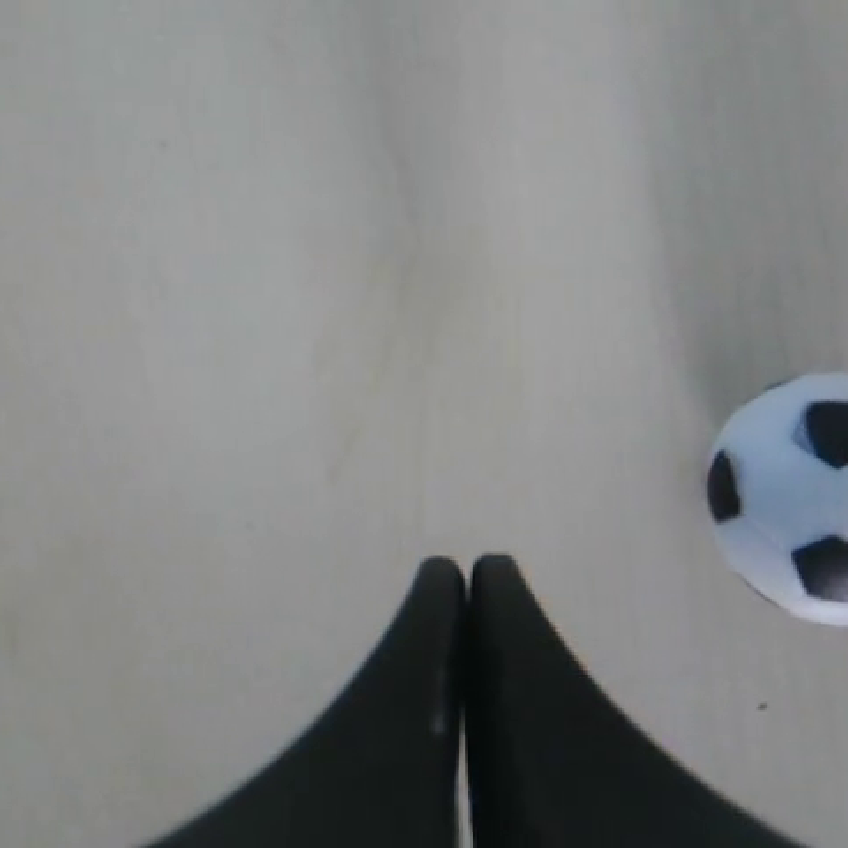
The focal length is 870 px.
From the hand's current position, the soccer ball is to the right.
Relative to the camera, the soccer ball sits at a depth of 11.0 cm.
